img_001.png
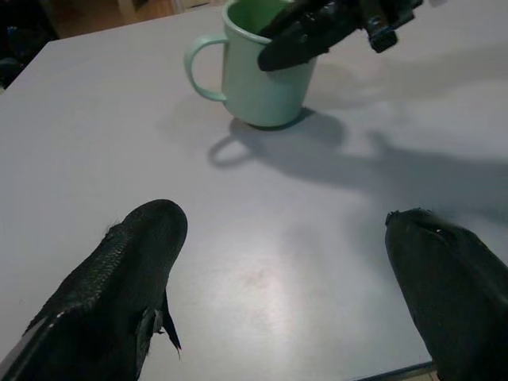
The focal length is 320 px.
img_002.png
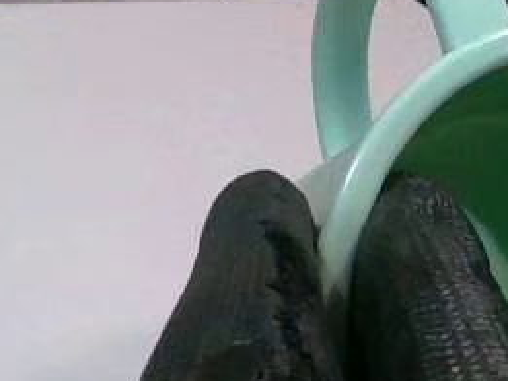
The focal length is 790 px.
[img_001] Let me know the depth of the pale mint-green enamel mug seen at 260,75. 270 millimeters
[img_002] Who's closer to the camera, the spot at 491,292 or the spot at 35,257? the spot at 491,292
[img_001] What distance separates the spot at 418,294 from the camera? 82 millimeters
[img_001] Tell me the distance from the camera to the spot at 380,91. 357 millimeters
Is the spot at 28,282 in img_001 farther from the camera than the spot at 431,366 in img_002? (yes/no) yes
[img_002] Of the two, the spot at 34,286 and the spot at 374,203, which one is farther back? the spot at 34,286
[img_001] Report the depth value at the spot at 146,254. 73 millimeters
